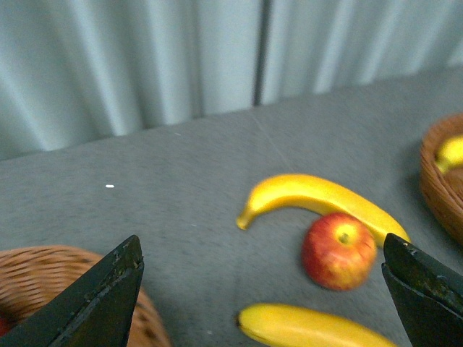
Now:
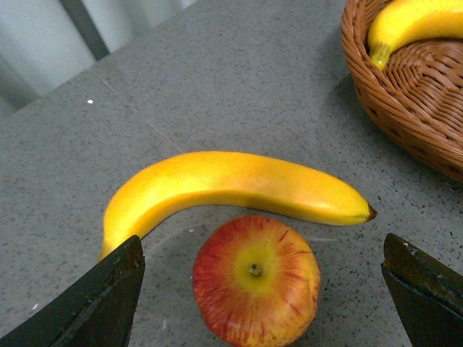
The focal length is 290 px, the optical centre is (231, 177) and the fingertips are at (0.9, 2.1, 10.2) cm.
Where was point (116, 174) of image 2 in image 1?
[254, 174]
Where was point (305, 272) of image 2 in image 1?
[372, 245]
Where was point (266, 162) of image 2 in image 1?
[355, 195]
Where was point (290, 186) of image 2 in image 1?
[366, 212]
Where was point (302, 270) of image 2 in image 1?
[371, 244]
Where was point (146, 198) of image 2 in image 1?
[280, 190]
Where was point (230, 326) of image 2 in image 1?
[329, 254]
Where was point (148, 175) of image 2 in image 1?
[285, 178]
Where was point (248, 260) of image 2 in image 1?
[343, 231]
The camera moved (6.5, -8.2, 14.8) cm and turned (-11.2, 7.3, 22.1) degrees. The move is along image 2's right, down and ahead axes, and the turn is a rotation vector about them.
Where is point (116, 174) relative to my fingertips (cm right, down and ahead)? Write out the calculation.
Same point in image 1: (254, 174)
Lens distortion: small
With the camera's turn undone = (254, 174) rotated by (11.2, -7.3, -22.1) degrees = (204, 116)
Disparity in x = 204 - 116 = 88 px
Pixels from centre = 204 - 231 = -27 px
Depth = (focal length · move right - pixels from centre · move ahead) / disparity = (290 · 6.5 - (-27) · 14.8) / 88 = (1885 - (-399.6)) / 88 = 2284.6 / 88 = 26.0 cm
Right of the camera = (x - centre x) · depth / focal length = (116 - 231) · 26.0 / 290 = -10.3 cm
Down from the camera = (y - centre y) · depth / focal length = (174 - 177) · 26.0 / 290 = -0.3 cm
From the fingertips = (right, down, depth) - fingertips = (-10.3, -0.3, 26.0) - (0.9, 2.1, 10.2) = (-11.2, -2.4, 15.8) cm
Would closing now pinch that exact spot? no
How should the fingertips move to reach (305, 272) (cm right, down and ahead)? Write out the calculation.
Same point in image 1: (372, 245)
Lens distortion: small
With the camera's turn undone = (372, 245) rotated by (11.2, -7.3, -22.1) degrees = (332, 139)
Disparity in y = 139 - 272 = -133 px
Pixels from centre = 139 - 177 = -38 px
Depth = (focal length · move down - pixels from centre · move ahead) / disparity = (290 · (-8.2) - (-38) · 14.8) / (-133) = (-2378 - (-562.4)) / (-133) = -1815.6 / (-133) = 13.7 cm
Right of the camera = (x - centre x) · depth / focal length = (305 - 231) · 13.7 / 290 = 3.5 cm
Down from the camera = (y - centre y) · depth / focal length = (272 - 177) · 13.7 / 290 = 4.5 cm
From the fingertips = (right, down, depth) - fingertips = (3.5, 4.5, 13.7) - (0.9, 2.1, 10.2) = (2.6, 2.4, 3.5) cm
Would closing now pinch that exact spot? no
